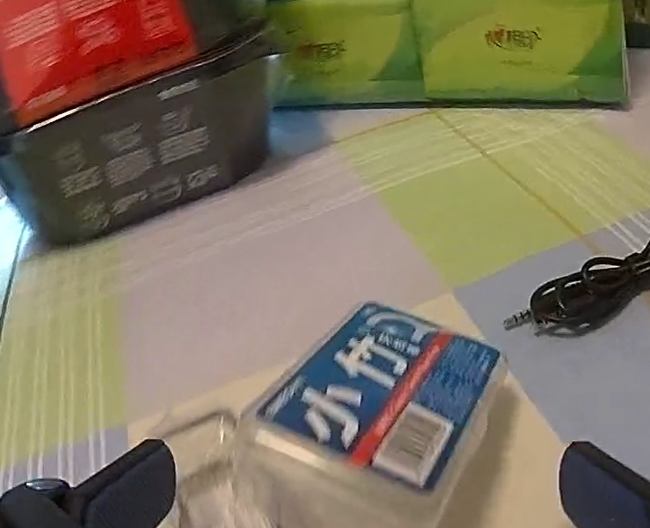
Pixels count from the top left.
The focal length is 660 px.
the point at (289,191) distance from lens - 37.5 cm
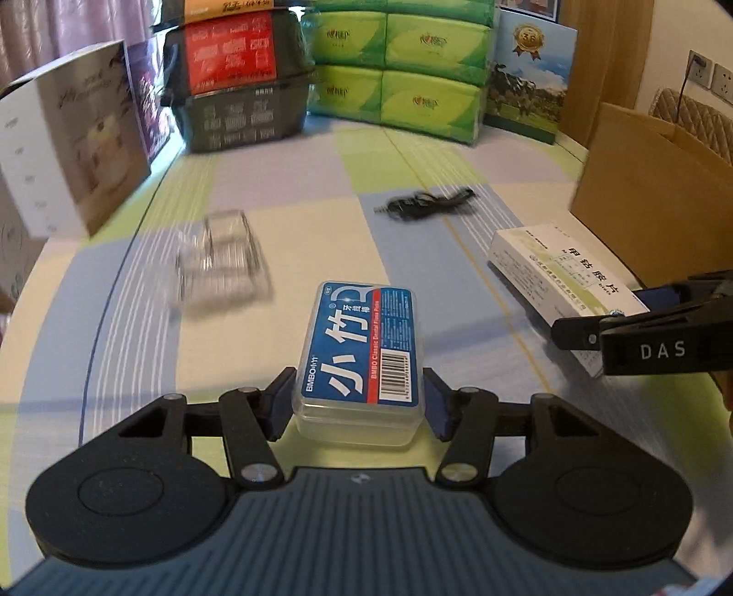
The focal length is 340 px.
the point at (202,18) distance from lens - 25.2 cm
